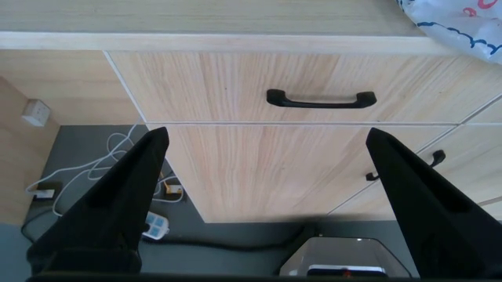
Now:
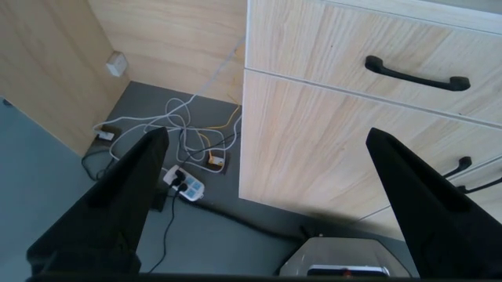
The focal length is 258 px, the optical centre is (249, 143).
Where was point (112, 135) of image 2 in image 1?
[52, 191]
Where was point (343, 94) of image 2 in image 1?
[259, 126]
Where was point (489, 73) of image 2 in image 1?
[390, 84]
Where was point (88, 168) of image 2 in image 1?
[30, 236]
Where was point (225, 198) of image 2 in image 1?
[192, 227]
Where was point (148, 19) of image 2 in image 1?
[55, 60]
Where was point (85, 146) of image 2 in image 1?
[21, 213]
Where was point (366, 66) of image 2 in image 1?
[268, 101]
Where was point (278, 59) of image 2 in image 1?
[177, 109]
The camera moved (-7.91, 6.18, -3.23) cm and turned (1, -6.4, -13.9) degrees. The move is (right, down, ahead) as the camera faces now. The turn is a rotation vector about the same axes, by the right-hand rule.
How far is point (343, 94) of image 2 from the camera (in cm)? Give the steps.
Match in image 1: (259, 126)
Lens distortion: small
With the camera's turn undone = (259, 126) rotated by (-1, 6.4, 13.9) degrees = (291, 137)
Disparity in x = 291 - 343 = -52 px
Pixels from centre = 291 - 249 = 42 px
Depth = (focal length * move right - pixels from centre * move ahead) / disparity = (258 * (-7.91) - 42 * (-3.23)) / (-52) = (-2040.78 - (-135.66)) / (-52) = -1905.12 / (-52) = 36.6 cm
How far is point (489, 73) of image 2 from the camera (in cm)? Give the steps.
Match in image 1: (390, 84)
Lens distortion: small
With the camera's turn undone = (390, 84) rotated by (-1, 6.4, 13.9) degrees = (440, 126)
Disparity in y = 126 - 73 = 53 px
Pixels from centre = 126 - 143 = -17 px
Depth = (focal length * move down - pixels from centre * move ahead) / disparity = (258 * 6.18 - (-17) * (-3.23)) / 53 = (1594.44 - 54.91) / 53 = 1539.53 / 53 = 29.0 cm
